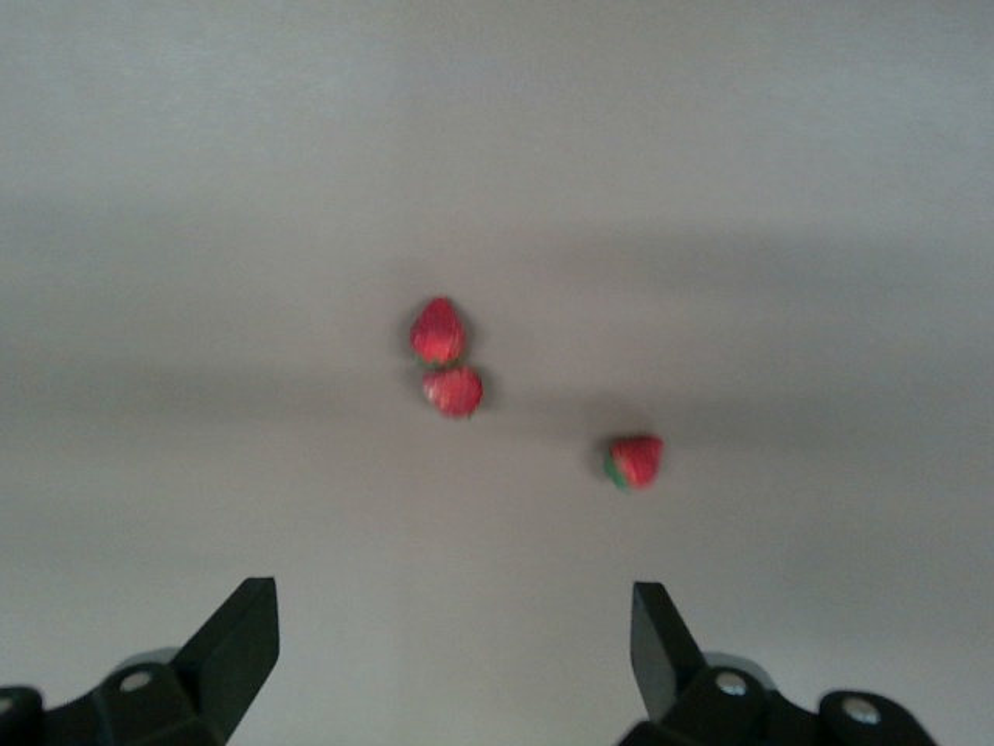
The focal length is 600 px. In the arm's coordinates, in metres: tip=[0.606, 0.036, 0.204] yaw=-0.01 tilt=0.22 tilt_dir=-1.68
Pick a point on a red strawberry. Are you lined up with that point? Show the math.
Red strawberry: at (454, 389)
Where the gripper would land: (486, 357)
Offset right in the image ~ -0.018 m
Offset up in the image ~ -0.011 m
Image right, in the arm's axes = (cos(yaw), sin(yaw)) = (cos(-0.01), sin(-0.01)) = (1.000, -0.010)
Image up, in the arm's axes = (-sin(yaw), cos(yaw)) = (0.010, 1.000)
Move = offset right * image right + offset up * image up = -0.018 * (1.000, -0.010) + (-0.011) * (0.010, 1.000) = (-0.018, -0.011) m
Target = tip + move = (0.606, 0.036) + (-0.018, -0.011) = (0.588, 0.025) m
Distance to move = sqrt((-0.018)**2 + (-0.011)**2) = 0.021 m
Lined up (within 0.02 m)? 0.021 >= 0.02, so no
